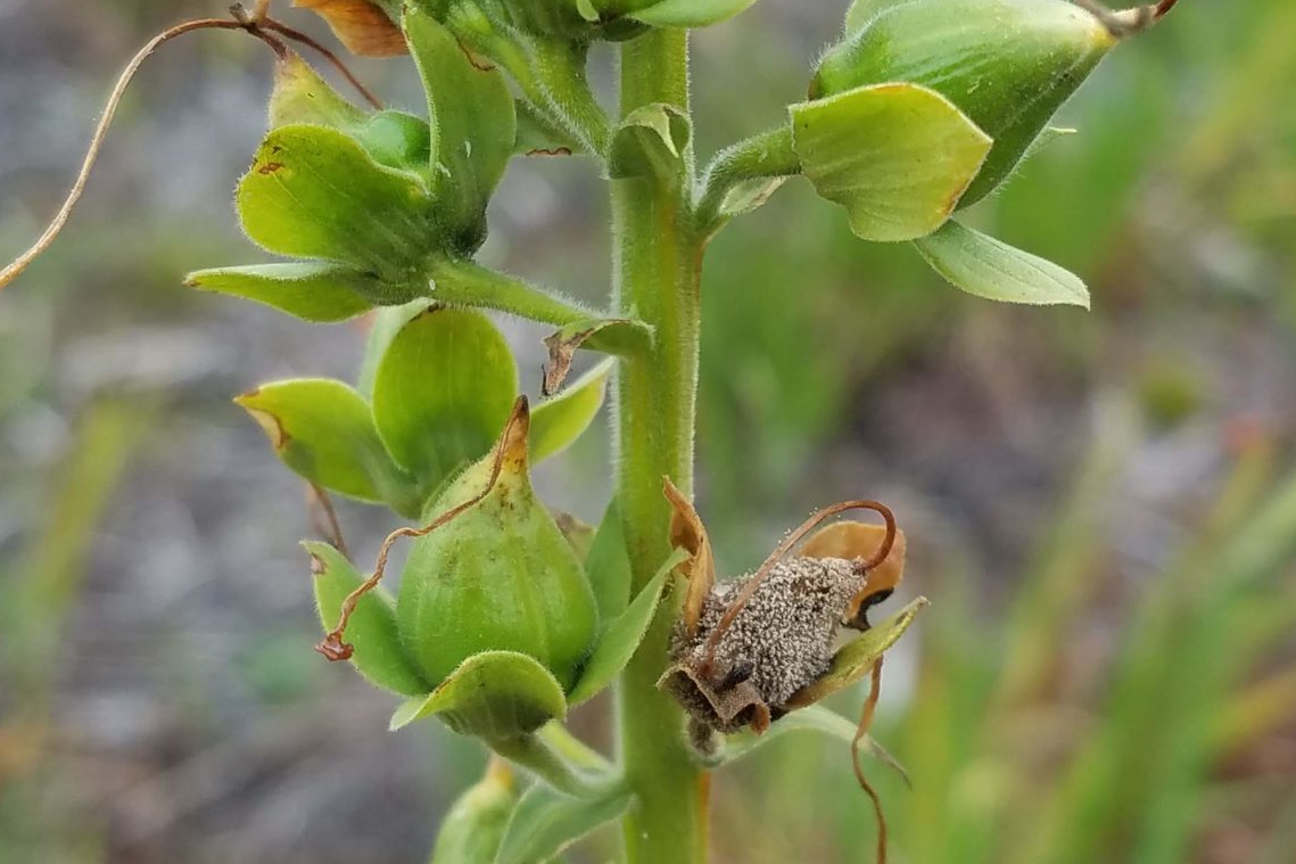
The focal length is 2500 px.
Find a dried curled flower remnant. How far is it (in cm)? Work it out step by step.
Location: (782, 618)
Edge pixels: (680, 700), (896, 521)
Size in the image = sqrt((896 - 680)^2 + (700 - 521)^2) = 281 px
Real size: about 1.6 cm
Distance = focal length * real size / size in the image = 2500 * 1.6 / 281 = 14.2 cm
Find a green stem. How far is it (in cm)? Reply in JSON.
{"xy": [660, 753], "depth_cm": 15.5}
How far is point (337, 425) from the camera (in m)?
0.15
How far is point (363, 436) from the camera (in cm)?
15.1
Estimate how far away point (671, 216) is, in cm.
14.7
